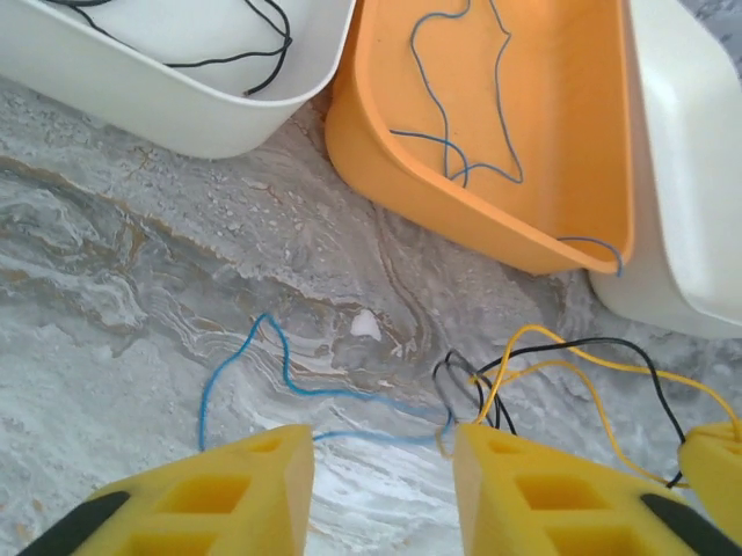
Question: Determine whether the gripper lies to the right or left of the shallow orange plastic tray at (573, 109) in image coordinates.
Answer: Left

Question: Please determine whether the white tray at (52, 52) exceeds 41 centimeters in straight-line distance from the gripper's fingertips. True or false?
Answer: False

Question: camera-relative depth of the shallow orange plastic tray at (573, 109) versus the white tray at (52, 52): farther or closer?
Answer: Farther

